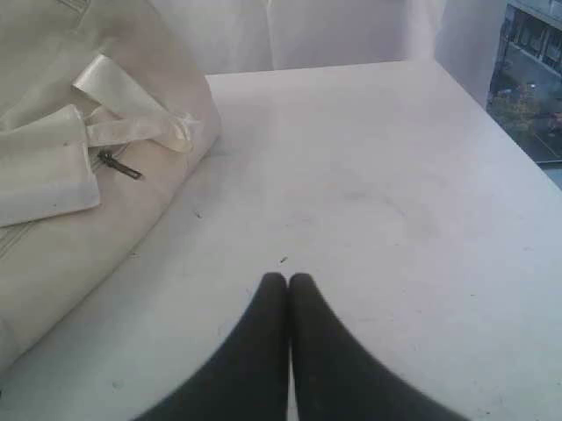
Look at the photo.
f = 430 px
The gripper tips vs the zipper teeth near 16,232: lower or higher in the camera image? Lower.
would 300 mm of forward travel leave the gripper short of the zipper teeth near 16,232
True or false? False.
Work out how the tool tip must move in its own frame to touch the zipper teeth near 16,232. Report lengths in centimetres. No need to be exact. Left: 18 cm; down: 6 cm; forward: 17 cm.
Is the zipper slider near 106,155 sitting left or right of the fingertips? Left.
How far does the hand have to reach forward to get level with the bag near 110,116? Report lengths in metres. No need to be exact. 0.28 m.
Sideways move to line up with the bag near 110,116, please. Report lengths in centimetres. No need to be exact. Left: 15 cm.
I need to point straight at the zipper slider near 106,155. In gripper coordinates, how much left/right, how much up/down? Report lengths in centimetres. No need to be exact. Left: 14 cm; down: 2 cm.
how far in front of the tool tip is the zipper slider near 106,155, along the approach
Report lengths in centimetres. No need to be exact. 24 cm.
